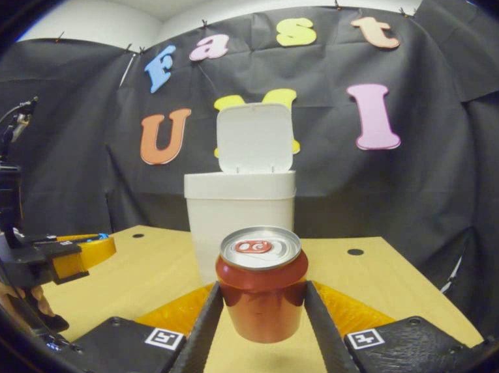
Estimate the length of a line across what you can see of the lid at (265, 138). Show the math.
Real span: about 19.7 cm
Edge pixels: (216, 138), (293, 138)
Span in the image = 293 - 216 = 77 px
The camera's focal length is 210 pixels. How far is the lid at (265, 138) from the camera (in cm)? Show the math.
Depth = focal length * real span / span in the image = 210 * 19.7 / 77 = 53.7 cm
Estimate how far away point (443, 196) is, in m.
0.600
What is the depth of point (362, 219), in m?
0.733
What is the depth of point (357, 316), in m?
0.083
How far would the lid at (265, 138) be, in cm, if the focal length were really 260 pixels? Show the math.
Depth = focal length * real span / span in the image = 260 * 19.7 / 77 = 66.5 cm
